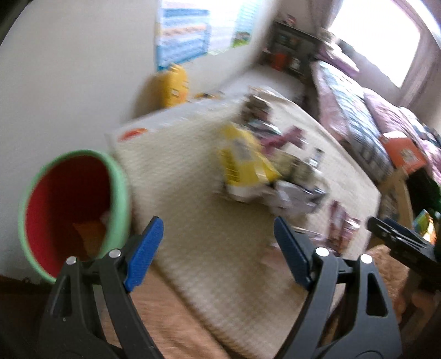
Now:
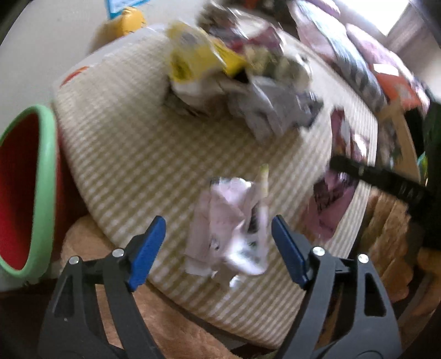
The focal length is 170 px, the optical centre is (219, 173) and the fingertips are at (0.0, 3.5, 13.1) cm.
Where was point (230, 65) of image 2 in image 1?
[269, 178]
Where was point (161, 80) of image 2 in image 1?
[211, 165]
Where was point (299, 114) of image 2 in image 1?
[304, 206]
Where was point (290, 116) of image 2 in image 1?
[298, 208]
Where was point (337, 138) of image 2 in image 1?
[331, 225]
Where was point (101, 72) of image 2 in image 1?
[160, 141]
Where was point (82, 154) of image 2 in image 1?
[150, 213]
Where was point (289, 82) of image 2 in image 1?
[303, 183]
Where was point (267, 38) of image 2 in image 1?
[293, 138]
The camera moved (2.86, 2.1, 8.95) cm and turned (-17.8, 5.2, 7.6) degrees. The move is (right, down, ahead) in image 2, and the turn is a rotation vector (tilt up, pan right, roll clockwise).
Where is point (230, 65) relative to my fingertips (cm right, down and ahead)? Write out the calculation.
Same point in image 1: (269, 178)
Lens distortion: too large to triangulate
Depth ≈ 11.6 cm
Right of the camera ≈ 0.9 cm
Down from the camera ≈ -8.6 cm
From the fingertips = (right, down, depth) − fingertips = (0.9, -8.6, 11.6) − (0.0, 3.5, 13.1) = (0.9, -12.1, -1.5) cm
Between the fingers? no
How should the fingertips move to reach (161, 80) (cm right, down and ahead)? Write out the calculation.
Same point in image 1: (211, 165)
Lens distortion: too large to triangulate
Depth ≈ 18.9 cm
Right of the camera ≈ -7.6 cm
Down from the camera ≈ -12.1 cm
From the fingertips = (right, down, depth) − fingertips = (-7.6, -12.1, 18.9) − (0.0, 3.5, 13.1) = (-7.6, -15.6, 5.8) cm
Between the fingers? no
